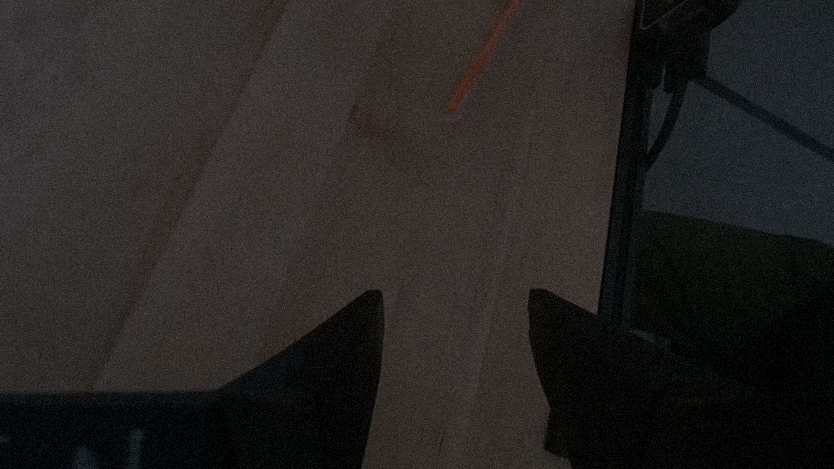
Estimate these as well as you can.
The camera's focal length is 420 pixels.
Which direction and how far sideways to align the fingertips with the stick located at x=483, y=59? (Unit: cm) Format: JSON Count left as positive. {"left_cm": -2.4}
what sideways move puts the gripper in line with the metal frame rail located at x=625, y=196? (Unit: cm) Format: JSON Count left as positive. {"left_cm": -11.0}
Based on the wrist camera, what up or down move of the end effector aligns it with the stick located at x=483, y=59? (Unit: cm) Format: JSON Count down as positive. {"down_cm": -6.9}
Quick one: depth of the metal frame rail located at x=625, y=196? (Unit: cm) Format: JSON {"result_cm": 24.7}
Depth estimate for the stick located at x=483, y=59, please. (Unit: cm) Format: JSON {"result_cm": 23.4}
